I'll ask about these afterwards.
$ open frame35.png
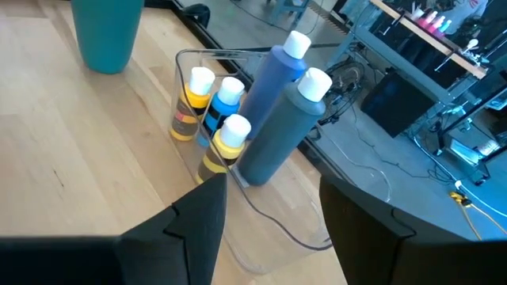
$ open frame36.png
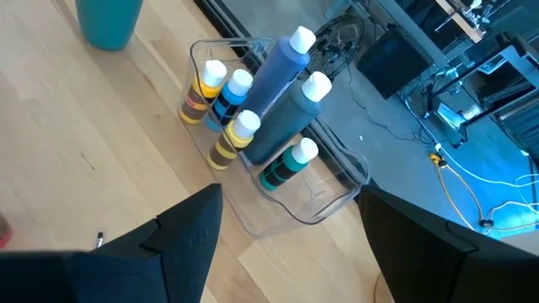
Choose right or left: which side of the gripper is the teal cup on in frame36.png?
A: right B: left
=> B: left
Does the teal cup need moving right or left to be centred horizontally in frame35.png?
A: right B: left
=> A: right
